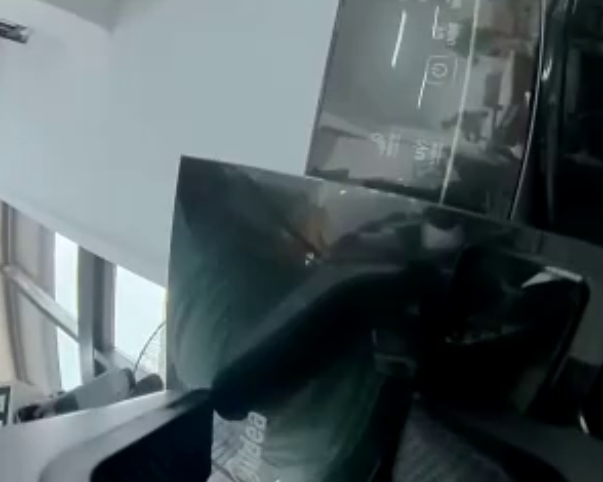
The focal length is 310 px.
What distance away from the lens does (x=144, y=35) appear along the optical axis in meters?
1.175

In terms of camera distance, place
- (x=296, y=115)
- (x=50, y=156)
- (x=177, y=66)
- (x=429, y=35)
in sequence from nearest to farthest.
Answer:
1. (x=429, y=35)
2. (x=296, y=115)
3. (x=177, y=66)
4. (x=50, y=156)

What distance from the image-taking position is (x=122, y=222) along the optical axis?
4.355 feet

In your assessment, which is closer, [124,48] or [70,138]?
[124,48]

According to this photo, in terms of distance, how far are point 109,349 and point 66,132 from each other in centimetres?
145.4

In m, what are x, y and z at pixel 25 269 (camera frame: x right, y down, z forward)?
(-2.640, 0.276, 2.385)

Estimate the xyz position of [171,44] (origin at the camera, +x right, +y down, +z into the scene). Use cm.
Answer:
(-54.8, -83.3, 112.6)

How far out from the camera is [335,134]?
0.605ft

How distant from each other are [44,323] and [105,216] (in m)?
1.875

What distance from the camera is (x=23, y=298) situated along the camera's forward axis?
2423 millimetres

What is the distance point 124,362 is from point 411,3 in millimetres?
2327

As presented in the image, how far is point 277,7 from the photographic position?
3.131 feet

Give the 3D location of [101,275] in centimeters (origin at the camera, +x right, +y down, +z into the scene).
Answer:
(-126.9, 22.2, 176.7)

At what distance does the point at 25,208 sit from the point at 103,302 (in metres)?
0.871

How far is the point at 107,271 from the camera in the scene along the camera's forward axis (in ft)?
5.845

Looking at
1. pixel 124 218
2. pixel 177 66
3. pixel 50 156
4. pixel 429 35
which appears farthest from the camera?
pixel 50 156

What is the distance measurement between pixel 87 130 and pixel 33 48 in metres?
1.129

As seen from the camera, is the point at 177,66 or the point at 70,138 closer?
the point at 177,66

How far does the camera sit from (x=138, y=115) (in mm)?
1226

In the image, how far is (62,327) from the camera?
2.056m

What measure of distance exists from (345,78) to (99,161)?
5.189 ft

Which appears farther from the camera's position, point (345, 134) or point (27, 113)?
point (27, 113)

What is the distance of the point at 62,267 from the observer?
2.033m
